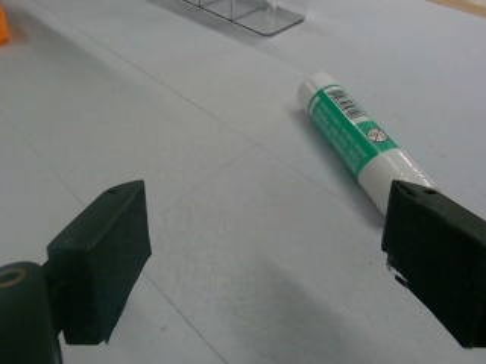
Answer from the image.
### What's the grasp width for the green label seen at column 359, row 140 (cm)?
Close to 2.3 cm.

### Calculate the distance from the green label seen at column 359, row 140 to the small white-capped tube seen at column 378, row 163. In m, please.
It comes to 0.016 m.

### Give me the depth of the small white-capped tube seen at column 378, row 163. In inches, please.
That's 6.0 in.

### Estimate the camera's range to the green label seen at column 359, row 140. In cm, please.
Roughly 16.3 cm.

